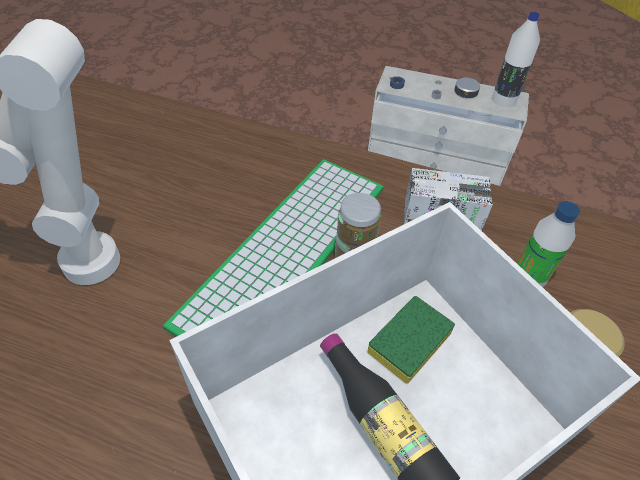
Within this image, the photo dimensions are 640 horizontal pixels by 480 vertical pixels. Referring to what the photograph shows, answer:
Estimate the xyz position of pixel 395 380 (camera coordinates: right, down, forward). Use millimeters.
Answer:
(104, 193, 715)

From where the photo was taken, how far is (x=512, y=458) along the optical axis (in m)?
0.652

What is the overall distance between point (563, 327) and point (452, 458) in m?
0.213

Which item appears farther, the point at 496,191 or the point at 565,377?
the point at 496,191

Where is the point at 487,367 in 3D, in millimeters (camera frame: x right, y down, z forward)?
(235, 179, 731)

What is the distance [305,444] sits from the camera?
65.6 cm

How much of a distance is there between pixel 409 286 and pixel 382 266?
0.390 feet

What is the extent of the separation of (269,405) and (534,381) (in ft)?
1.158

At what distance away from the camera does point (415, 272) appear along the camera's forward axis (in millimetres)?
782

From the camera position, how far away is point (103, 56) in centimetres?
288.4

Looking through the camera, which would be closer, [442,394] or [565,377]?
[565,377]

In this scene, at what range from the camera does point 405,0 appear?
3416 millimetres

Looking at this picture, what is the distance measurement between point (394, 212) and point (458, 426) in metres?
0.383

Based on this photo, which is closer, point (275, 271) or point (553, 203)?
point (275, 271)

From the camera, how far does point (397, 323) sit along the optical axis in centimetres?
74.0

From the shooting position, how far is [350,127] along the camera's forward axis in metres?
2.547

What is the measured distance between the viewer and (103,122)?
1.058m

